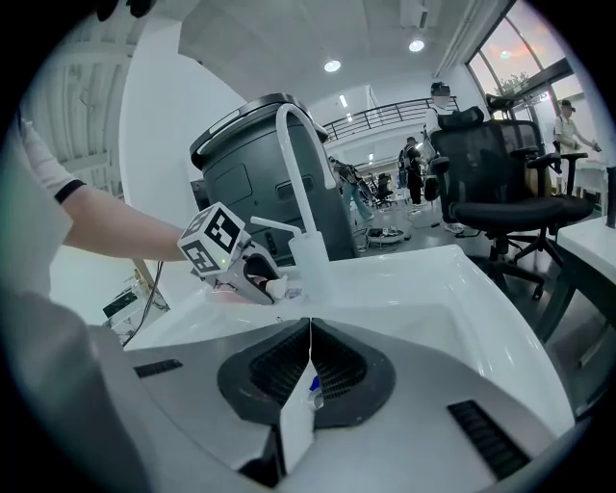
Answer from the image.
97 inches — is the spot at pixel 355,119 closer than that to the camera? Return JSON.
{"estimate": false}
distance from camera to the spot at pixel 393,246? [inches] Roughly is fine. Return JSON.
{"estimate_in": 58}
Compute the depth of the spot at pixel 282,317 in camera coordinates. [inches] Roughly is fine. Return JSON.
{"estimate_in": 10}
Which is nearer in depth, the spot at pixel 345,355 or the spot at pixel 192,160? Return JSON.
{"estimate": "spot at pixel 345,355"}
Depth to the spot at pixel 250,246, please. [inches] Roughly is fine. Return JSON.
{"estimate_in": 11}
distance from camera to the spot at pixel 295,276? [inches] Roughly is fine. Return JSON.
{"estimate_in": 13}
